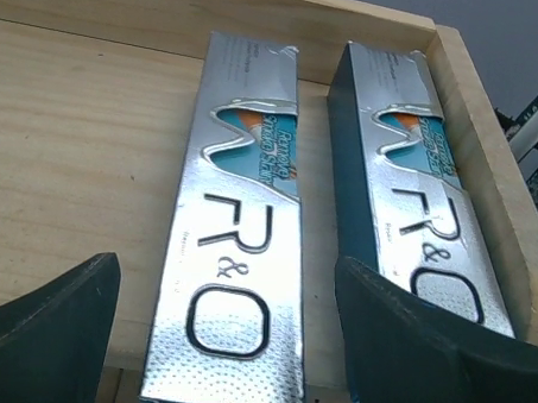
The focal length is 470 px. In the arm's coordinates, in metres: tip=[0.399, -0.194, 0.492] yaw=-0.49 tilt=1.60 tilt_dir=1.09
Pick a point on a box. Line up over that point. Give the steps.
Box: at (223, 371)
Where the gripper would land: (223, 271)
Offset right in the image ≈ 0.001 m
Offset up in the image ≈ -0.031 m
Image right, in the arm's axes = (cos(yaw), sin(yaw)) = (cos(-0.49), sin(-0.49)) = (0.882, -0.471)
Image up, in the arm's axes = (-sin(yaw), cos(yaw)) = (0.471, 0.882)
Move = offset right · image right + offset up · image up = 0.001 · (0.882, -0.471) + (-0.031) · (0.471, 0.882) = (-0.014, -0.028) m
Goal = tip + move = (0.399, -0.194) + (-0.014, -0.028) = (0.385, -0.222) m
Distance to move = √((-0.014)² + (-0.028)²) = 0.031 m
Lined up before the move (within 0.02 m)? 0.031 ≥ 0.02, so no
